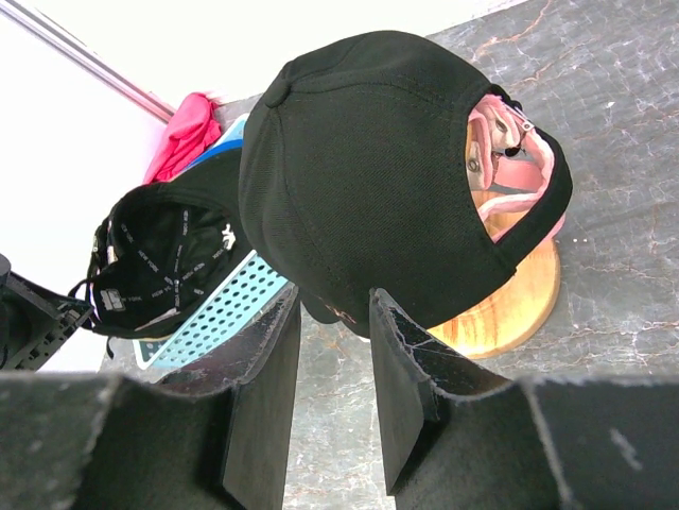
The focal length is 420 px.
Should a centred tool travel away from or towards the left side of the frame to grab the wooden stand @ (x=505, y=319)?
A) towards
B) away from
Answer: B) away from
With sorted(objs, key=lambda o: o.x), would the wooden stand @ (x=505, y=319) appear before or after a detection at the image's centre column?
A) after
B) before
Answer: A) after
